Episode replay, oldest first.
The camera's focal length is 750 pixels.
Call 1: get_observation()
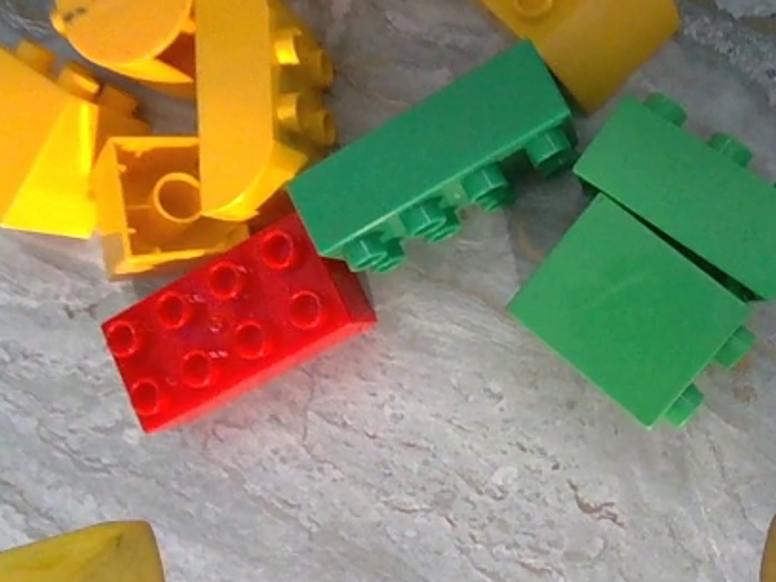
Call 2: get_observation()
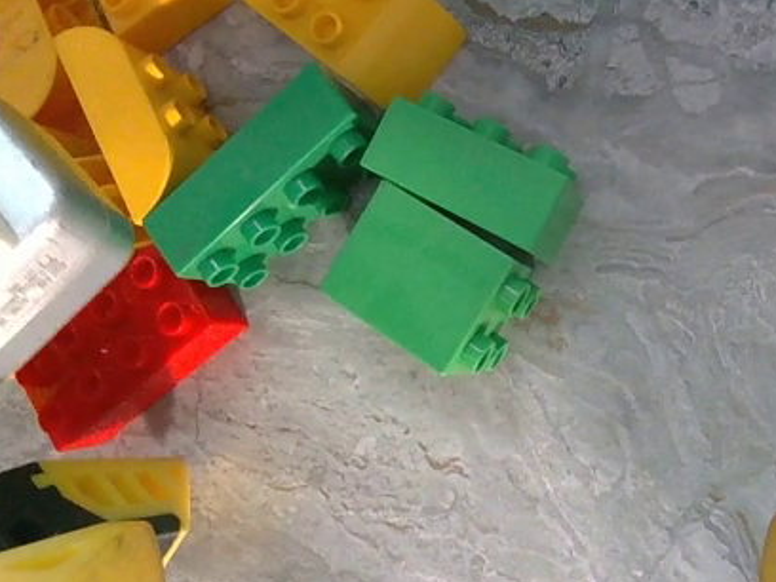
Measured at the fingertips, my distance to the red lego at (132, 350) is 15.0 centimetres.
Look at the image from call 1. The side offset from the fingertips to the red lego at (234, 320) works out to 5.5 centimetres to the left.
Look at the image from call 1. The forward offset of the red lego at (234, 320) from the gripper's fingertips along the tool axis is 9.2 centimetres.
